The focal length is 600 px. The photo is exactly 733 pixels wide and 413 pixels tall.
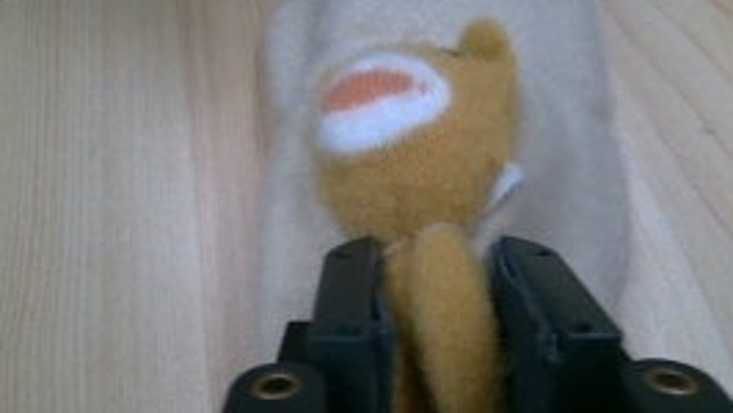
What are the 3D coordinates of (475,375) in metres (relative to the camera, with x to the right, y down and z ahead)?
(0.016, 0.025, 0.086)

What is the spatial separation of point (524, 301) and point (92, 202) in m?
0.141

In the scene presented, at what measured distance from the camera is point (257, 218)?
17.1 cm

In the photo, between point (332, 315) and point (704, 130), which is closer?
point (332, 315)

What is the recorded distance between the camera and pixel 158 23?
20.8 cm

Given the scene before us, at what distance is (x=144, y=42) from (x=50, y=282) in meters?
0.085

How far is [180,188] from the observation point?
0.177 metres

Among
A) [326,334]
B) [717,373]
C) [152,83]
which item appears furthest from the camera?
[152,83]

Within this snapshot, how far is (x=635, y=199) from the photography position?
165mm

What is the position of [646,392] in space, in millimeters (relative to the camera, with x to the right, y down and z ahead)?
(31, 21, 64)

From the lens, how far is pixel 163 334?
15.7cm

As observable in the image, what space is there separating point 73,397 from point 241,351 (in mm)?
44

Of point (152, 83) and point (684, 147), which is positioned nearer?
point (684, 147)

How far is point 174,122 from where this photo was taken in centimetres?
18.9

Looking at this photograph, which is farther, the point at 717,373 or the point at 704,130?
the point at 704,130

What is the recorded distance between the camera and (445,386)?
86 mm

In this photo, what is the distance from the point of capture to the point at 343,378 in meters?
0.073

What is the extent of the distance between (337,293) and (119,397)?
0.096 m

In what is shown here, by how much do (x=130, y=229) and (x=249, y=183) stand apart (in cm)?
3.6

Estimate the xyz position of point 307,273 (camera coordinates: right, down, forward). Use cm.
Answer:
(-1.3, 1.5, 13.0)

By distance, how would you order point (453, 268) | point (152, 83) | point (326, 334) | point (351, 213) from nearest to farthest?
1. point (326, 334)
2. point (453, 268)
3. point (351, 213)
4. point (152, 83)

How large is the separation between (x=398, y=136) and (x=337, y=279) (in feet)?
0.110

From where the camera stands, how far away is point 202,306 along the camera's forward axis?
0.160 metres
